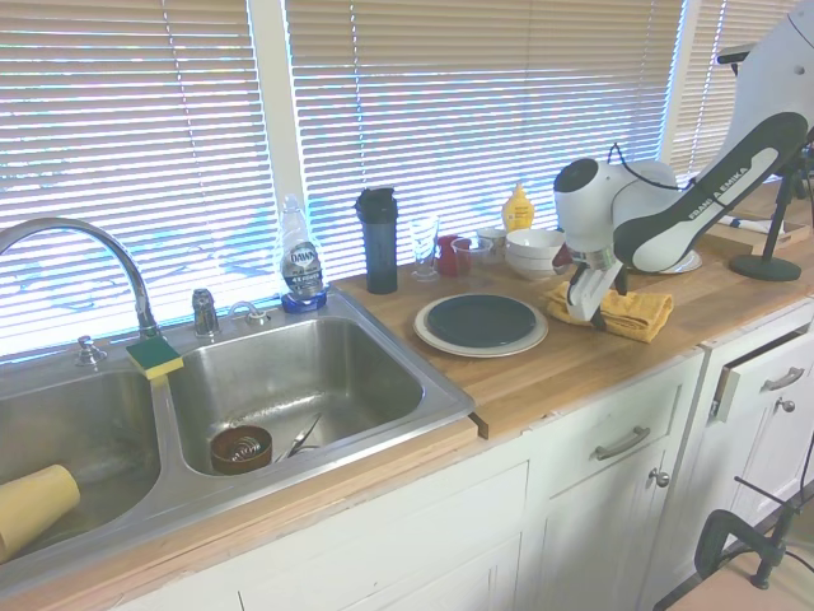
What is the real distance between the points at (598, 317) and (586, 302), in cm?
8.7
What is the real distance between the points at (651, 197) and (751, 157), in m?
0.131
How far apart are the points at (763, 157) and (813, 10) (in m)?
0.149
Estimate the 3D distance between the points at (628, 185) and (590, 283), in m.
0.177
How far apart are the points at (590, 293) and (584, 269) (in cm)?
4.7
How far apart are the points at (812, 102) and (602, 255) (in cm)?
32.4
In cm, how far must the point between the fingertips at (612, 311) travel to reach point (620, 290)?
4.3
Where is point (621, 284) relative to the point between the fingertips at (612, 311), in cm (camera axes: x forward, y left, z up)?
-1.7, -1.0, 5.1
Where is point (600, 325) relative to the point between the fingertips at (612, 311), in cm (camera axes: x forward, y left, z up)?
-3.6, 3.6, -2.6
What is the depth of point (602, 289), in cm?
88.6
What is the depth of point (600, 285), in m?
0.878
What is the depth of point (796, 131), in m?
0.566
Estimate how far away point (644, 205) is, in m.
0.698
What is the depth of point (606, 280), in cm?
88.8
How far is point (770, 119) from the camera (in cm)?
56.7
